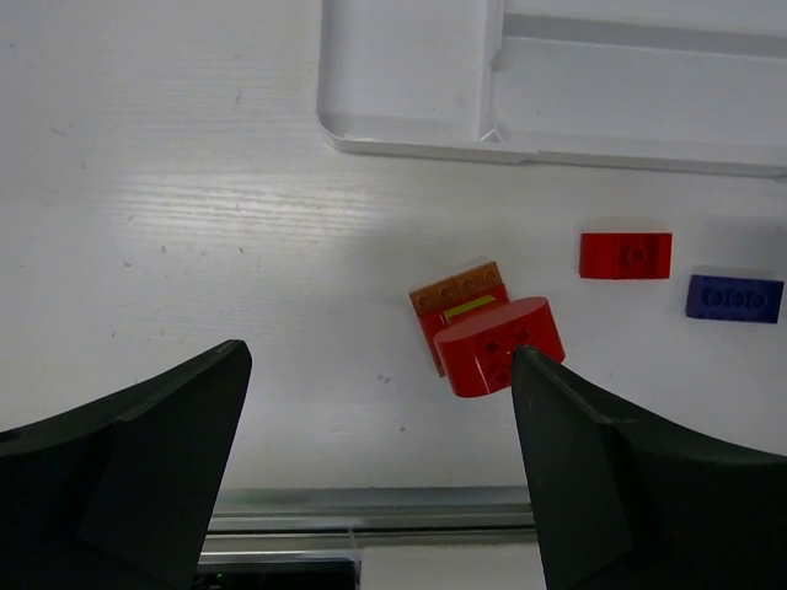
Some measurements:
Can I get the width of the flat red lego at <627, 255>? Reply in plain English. Just about 3 cm.
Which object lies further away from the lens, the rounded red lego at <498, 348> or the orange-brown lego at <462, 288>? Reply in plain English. The orange-brown lego is further away.
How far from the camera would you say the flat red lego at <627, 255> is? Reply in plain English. It's about 32 cm away.
